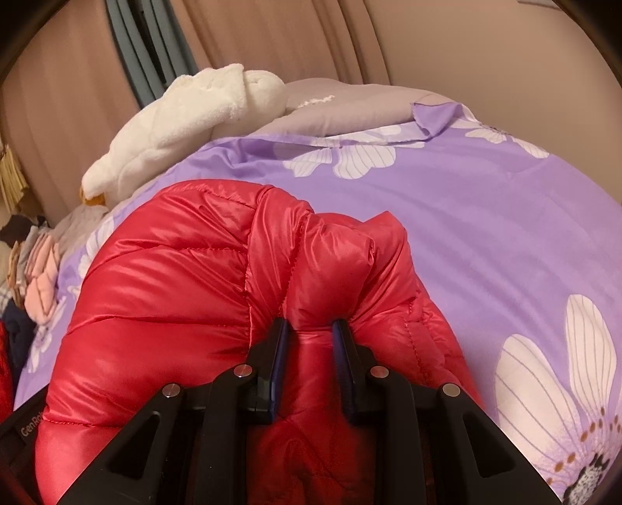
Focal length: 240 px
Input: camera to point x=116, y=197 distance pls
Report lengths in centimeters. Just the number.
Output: 41.1
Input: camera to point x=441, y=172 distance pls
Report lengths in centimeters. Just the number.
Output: 20.6
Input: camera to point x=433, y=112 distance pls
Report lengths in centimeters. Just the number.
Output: 29.7
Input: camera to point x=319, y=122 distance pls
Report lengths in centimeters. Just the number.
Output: 32.8
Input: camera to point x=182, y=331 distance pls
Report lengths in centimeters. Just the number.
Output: 9.8
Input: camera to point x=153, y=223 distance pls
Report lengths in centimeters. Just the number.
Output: 10.4
